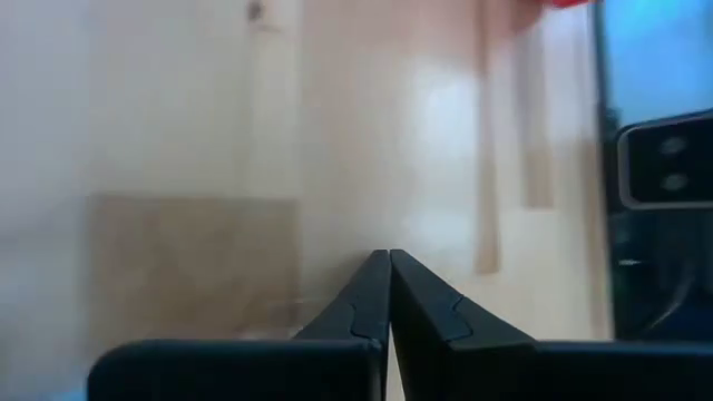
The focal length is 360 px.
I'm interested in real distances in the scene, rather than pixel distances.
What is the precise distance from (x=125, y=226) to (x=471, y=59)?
12.7cm

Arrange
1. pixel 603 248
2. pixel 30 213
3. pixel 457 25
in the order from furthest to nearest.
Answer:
pixel 603 248, pixel 457 25, pixel 30 213

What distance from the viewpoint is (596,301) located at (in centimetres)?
18.3

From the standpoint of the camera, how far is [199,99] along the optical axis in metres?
0.086

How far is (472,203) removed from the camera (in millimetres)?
136

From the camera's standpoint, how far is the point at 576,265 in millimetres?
174

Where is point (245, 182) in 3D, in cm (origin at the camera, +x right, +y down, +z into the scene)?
(-2.9, -0.6, 9.1)

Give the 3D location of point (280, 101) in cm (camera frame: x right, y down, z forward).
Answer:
(-2.1, -2.7, 9.7)

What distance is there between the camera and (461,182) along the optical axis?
133 mm

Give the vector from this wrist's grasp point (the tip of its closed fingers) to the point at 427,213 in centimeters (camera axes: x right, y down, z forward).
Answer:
(1.3, -1.6, 1.4)

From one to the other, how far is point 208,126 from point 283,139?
19 mm

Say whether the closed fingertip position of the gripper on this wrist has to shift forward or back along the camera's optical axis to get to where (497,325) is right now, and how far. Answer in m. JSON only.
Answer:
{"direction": "back", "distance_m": 0.047}

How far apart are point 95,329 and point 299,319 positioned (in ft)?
0.149

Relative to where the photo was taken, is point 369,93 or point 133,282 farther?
point 369,93

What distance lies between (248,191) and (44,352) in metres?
0.052

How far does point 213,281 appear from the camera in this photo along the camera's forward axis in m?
0.086

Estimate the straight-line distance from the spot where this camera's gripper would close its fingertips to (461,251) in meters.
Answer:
0.035

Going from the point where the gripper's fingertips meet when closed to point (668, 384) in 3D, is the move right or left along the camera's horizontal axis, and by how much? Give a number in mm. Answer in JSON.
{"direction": "right", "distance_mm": 21}

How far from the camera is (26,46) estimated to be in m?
0.071

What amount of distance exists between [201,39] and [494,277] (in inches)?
4.98

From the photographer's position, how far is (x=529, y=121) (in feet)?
0.514

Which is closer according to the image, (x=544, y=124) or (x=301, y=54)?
(x=301, y=54)

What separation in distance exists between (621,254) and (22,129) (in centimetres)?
24.1

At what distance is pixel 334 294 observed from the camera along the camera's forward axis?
103 mm

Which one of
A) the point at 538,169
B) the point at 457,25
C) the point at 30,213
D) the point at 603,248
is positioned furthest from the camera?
the point at 603,248

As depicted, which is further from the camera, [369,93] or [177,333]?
[369,93]

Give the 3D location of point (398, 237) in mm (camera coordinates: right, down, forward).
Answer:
(13, 11, 117)
